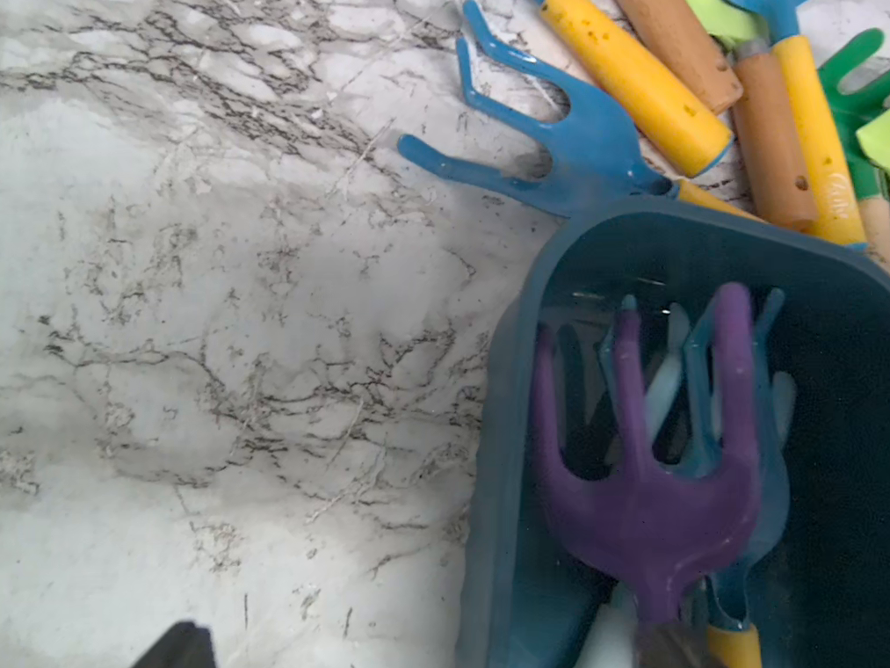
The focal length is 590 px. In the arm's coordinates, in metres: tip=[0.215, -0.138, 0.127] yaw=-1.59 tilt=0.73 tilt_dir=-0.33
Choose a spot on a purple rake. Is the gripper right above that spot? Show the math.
Purple rake: pixel (651, 501)
Going straight down, the gripper lands at: (328, 544)
Offset right in the image ~ 0.107 m
Offset up in the image ~ 0.014 m
Image right, in the arm's axes = (cos(yaw), sin(yaw)) = (cos(-1.59), sin(-1.59)) = (-0.019, -1.000)
Image up, in the arm's axes = (-sin(yaw), cos(yaw)) = (1.000, -0.019)
Move = offset right * image right + offset up * image up = 0.107 * (-0.019, -1.000) + 0.014 * (1.000, -0.019) = (0.012, -0.107) m
New position = tip + move = (0.215, -0.138) + (0.012, -0.107) = (0.227, -0.245) m
Distance to move = sqrt(0.012**2 + (-0.107)**2) = 0.108 m
Lined up (within 0.02 m)? 0.108 >= 0.02, so no
